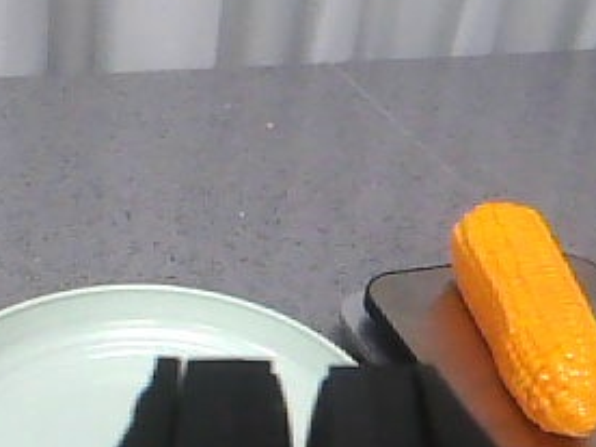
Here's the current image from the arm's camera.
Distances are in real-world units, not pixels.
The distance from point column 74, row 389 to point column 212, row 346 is 6.6 centimetres.
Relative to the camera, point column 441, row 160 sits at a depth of 71.4 centimetres.
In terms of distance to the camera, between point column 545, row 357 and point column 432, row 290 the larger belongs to point column 432, row 290.
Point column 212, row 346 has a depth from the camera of 48.3 centimetres.
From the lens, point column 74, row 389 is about 45.1 centimetres away.
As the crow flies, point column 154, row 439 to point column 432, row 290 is 42.9 centimetres.
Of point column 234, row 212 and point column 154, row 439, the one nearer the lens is point column 154, row 439.
